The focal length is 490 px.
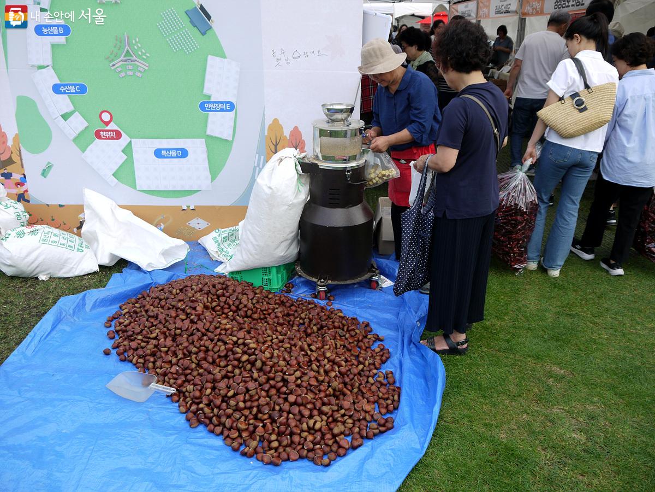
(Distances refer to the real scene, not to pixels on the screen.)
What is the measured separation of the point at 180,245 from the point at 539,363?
2902mm

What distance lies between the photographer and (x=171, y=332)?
301 centimetres

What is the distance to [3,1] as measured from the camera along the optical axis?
3.94m

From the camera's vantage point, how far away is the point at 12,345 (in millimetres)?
3066

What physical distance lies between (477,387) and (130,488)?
1.84m

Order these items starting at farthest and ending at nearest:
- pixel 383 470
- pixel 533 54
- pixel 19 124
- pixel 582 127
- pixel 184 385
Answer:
pixel 533 54, pixel 19 124, pixel 582 127, pixel 184 385, pixel 383 470

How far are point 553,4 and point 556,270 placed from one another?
6.27 meters

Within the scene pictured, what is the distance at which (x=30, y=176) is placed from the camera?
171 inches

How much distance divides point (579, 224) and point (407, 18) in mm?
12805

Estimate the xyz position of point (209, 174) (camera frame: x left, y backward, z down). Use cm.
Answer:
(104, -430, -63)

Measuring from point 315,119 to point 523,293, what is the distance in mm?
2193

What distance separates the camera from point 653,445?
2.39 meters

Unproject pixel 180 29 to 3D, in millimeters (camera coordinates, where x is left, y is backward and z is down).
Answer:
(1181, -3941, -1739)

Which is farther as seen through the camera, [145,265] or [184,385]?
[145,265]

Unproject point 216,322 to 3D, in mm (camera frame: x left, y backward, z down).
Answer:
(685, -3033, 475)

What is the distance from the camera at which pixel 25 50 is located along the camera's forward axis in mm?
4016

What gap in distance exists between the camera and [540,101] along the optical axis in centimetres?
573

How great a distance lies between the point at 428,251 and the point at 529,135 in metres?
6.24

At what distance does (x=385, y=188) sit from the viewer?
6.24 m

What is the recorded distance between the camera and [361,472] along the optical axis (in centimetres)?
220

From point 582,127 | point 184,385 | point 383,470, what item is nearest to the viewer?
point 383,470

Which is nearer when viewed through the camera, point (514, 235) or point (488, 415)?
point (488, 415)

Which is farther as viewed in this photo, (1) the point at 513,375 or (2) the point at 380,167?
(2) the point at 380,167
